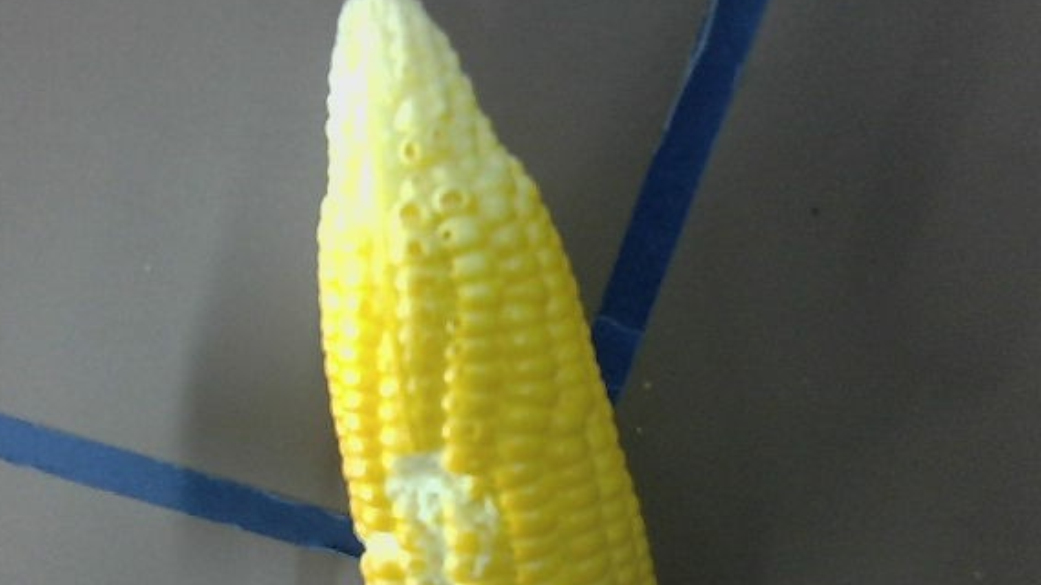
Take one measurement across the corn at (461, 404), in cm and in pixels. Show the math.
Real size ~ 4.4 cm
Edge pixels: (336, 432), (598, 375)
Size in pixels = sqrt((598 - 336)**2 + (432 - 375)**2) = 268 px
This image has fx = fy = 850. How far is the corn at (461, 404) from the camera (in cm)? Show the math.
Distance = focal length * real size / size in pixels = 850 * 4.4 / 268 = 14.0 cm
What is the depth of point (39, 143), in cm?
16.2
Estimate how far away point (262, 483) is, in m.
0.179
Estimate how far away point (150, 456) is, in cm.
17.7
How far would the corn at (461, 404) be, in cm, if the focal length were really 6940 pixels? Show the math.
Distance = focal length * real size / size in pixels = 6940 * 4.4 / 268 = 113.9 cm
